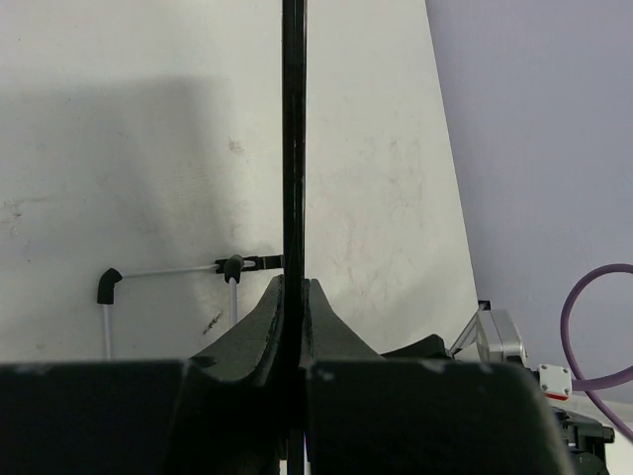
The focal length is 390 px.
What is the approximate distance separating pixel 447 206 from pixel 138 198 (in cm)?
65.7

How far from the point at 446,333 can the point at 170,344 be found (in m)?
0.592

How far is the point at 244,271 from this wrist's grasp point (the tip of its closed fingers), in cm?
23.7

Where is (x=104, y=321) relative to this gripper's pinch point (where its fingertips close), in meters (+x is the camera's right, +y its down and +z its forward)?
(-0.146, 0.040, 0.128)

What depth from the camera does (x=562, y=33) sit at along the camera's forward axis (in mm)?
723

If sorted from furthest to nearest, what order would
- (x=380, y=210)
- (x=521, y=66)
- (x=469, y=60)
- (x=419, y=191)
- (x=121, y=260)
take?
(x=469, y=60) → (x=521, y=66) → (x=419, y=191) → (x=380, y=210) → (x=121, y=260)

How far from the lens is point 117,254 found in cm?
28.8

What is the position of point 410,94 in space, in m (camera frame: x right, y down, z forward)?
(0.178, -0.272, 0.716)

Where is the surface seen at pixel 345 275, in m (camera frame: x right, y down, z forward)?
(0.041, 0.044, 0.513)

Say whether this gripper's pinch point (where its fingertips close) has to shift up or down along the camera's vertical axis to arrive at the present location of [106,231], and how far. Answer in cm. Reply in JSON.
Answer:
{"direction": "up", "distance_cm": 2.5}

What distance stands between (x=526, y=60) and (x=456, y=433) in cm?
92.5

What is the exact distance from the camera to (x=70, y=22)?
0.904 feet

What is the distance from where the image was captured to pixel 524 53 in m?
0.768

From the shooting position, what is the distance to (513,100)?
801mm

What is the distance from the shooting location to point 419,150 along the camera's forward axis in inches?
28.53

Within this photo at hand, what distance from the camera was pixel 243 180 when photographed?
39.0 centimetres

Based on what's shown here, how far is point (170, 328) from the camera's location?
317 mm

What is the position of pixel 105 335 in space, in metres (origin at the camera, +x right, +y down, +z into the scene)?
(-0.150, 0.068, 0.277)

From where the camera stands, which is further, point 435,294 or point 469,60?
point 469,60

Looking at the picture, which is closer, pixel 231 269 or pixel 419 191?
pixel 231 269

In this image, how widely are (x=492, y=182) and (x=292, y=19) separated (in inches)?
34.66

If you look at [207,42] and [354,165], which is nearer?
[207,42]

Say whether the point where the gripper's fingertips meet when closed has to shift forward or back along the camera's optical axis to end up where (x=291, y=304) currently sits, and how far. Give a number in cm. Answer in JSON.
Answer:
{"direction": "back", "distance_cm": 3.6}

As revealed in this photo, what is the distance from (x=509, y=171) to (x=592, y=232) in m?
0.203

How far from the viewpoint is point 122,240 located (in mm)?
292

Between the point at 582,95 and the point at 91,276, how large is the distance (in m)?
0.863

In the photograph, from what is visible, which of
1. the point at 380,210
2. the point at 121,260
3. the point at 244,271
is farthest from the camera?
the point at 380,210
